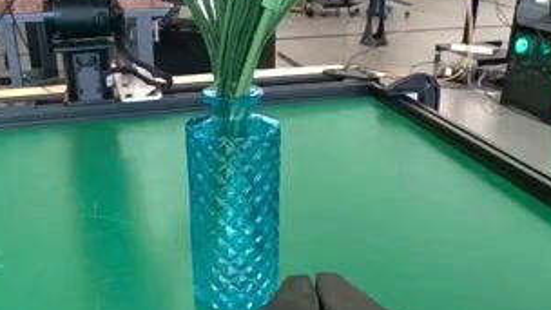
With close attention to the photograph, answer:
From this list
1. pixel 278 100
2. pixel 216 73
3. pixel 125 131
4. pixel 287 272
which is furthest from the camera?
pixel 278 100

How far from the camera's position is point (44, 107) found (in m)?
0.681

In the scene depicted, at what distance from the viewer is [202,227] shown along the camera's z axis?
349 millimetres

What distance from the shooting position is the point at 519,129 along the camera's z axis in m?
3.151

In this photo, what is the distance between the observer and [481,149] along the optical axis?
0.593m

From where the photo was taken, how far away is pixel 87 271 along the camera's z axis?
1.275 ft

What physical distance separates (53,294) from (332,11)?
5.405 meters

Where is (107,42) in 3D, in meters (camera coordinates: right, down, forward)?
(-0.196, -0.130, 0.688)

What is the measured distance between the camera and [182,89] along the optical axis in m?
0.786

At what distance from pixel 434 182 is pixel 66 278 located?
1.094 ft

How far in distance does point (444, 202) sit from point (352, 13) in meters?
5.173

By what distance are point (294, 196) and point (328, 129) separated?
18.0 cm

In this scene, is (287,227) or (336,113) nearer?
(287,227)

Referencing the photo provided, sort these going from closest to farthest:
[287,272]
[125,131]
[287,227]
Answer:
1. [287,272]
2. [287,227]
3. [125,131]

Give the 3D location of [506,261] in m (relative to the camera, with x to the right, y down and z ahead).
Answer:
(0.163, 0.076, 0.417)

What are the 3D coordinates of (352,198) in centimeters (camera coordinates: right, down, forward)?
(6.5, 3.8, 50.7)

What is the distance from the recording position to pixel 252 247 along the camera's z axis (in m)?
0.348

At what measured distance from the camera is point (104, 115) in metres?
0.701

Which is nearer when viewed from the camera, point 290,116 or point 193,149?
point 193,149

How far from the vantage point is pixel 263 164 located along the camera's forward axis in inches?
13.16

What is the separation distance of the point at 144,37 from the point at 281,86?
1.288 metres

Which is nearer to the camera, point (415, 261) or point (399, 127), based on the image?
point (415, 261)

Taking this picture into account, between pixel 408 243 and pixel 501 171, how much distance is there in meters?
0.176
